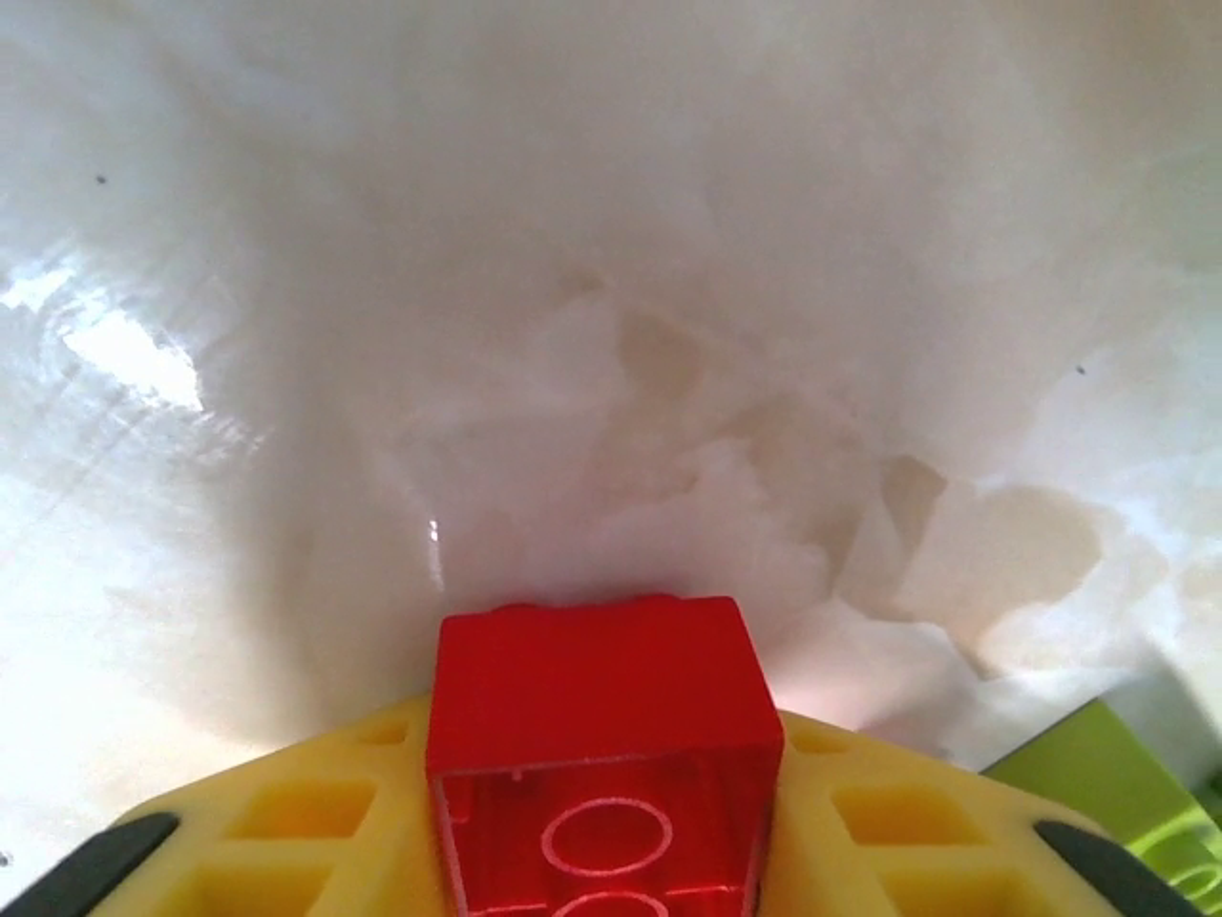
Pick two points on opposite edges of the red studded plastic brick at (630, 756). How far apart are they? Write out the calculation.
Actual span ≈ 3.3 cm
Opposite edges: (426, 756), (779, 756)
Span in pixels = 779 - 426 = 353 px
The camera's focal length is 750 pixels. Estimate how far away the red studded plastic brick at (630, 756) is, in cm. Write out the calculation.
Depth = focal length · actual span / span in pixels = 750 · 3.3 / 353 = 7.0 cm
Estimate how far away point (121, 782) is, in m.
0.090
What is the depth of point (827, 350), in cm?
7.6
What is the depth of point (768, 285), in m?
0.071
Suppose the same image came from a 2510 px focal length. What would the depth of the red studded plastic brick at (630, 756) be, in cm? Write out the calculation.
Depth = focal length · actual span / span in pixels = 2510 · 3.3 / 353 = 23.5 cm
